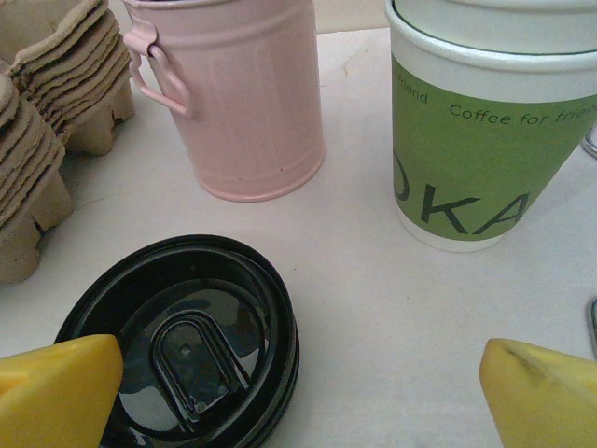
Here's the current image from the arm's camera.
Image up/down needed from the tool axis for the white-rimmed green paper cup located at (x=490, y=121):
Up
gripper line-up move for the pink cup located at (x=233, y=63):
Left: 3.0 cm / up: 6.3 cm
end effector approach distance the pink cup located at (x=233, y=63):
10.5 cm
the white-rimmed green paper cup located at (x=490, y=121) axial distance ahead of gripper:
5.3 cm
the white-rimmed green paper cup located at (x=490, y=121) horizontal side vs hand:
Right
